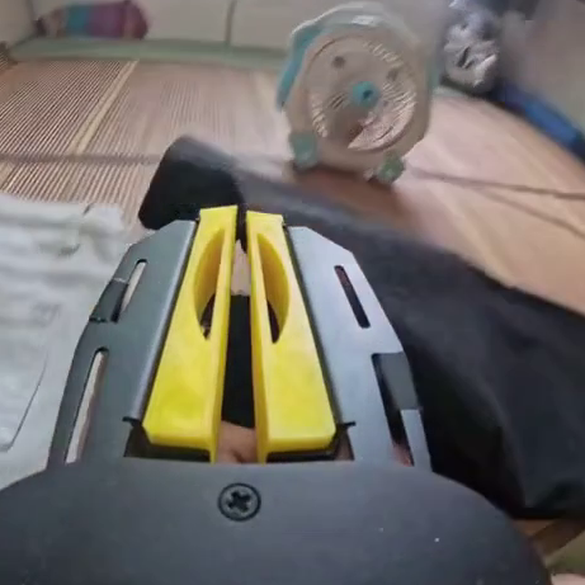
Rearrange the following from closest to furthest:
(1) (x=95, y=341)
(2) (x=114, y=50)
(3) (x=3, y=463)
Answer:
(1) (x=95, y=341) < (3) (x=3, y=463) < (2) (x=114, y=50)

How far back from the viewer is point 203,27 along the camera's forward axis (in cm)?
126.5

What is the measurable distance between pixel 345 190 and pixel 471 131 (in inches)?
30.26

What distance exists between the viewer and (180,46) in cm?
122.0

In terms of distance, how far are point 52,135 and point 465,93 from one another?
1736mm

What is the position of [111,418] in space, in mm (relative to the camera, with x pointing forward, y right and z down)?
(62, -34, 26)

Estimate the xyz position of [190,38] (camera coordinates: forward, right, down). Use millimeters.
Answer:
(1292, -436, -1134)

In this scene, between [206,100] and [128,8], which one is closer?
[206,100]

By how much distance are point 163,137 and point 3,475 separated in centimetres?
71.1

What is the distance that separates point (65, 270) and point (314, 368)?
1.037 feet

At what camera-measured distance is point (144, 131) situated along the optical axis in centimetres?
71.0

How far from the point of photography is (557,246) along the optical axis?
0.71 m

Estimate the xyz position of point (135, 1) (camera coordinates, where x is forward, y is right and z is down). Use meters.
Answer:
(1.103, -0.659, -1.246)

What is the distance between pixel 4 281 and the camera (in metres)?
0.28

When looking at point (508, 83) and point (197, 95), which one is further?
point (508, 83)

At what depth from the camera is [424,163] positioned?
0.84 m

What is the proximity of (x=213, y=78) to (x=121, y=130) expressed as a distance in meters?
0.49

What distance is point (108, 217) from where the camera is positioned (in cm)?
34.0

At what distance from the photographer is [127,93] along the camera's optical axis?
2.746 ft

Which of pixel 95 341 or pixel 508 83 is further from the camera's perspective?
pixel 508 83

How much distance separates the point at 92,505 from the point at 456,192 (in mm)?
880

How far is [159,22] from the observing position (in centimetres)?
119.8

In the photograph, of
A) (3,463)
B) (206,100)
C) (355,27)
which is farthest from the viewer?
(206,100)
